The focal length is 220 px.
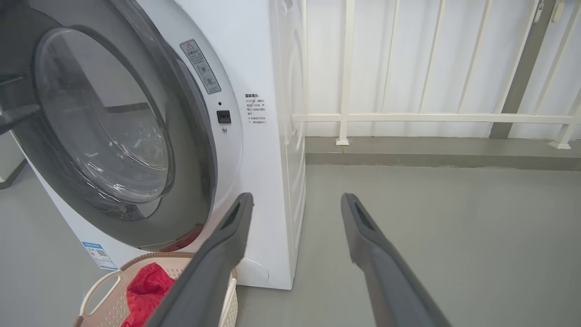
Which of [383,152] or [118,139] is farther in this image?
[383,152]

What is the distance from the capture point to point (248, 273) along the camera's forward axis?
532mm

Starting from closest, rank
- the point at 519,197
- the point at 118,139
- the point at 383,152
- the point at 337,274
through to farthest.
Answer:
the point at 118,139 < the point at 337,274 < the point at 519,197 < the point at 383,152

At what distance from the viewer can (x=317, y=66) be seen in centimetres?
112.1

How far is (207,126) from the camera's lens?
1.100 ft

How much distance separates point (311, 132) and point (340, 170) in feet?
1.046

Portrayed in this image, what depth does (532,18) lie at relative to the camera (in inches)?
34.19

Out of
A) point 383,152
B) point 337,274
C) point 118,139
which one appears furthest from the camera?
point 383,152

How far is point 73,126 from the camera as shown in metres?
0.428

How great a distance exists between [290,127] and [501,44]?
1205 millimetres

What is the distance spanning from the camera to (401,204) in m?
0.856

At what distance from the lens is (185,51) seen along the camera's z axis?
326 millimetres

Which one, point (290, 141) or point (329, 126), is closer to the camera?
point (290, 141)

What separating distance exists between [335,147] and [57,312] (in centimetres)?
118.2

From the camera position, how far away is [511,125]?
1.135 metres

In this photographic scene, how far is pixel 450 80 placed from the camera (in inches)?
41.85

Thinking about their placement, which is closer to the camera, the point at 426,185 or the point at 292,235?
the point at 292,235

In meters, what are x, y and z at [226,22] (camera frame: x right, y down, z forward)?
(-0.081, -0.205, 0.286)

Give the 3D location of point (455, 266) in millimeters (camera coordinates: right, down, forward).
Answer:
(451, 232, 594)

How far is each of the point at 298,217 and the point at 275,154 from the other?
314 mm

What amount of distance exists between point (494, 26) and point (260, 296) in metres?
1.426

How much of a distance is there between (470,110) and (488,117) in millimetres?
85

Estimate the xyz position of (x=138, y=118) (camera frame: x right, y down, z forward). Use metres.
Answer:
(-0.283, -0.117, 0.417)
